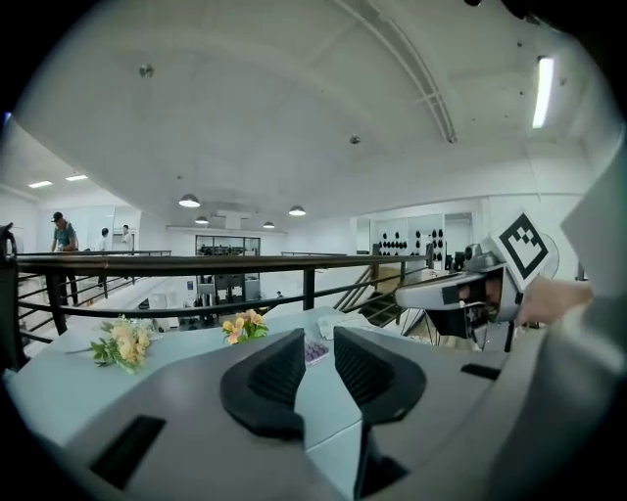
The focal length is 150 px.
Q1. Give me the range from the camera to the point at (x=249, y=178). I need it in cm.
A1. 378

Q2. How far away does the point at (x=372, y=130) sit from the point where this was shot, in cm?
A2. 215

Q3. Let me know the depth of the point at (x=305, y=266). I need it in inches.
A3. 32

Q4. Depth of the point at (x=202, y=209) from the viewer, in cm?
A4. 460

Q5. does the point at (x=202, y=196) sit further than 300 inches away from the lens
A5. nope

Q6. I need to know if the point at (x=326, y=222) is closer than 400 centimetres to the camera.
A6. nope

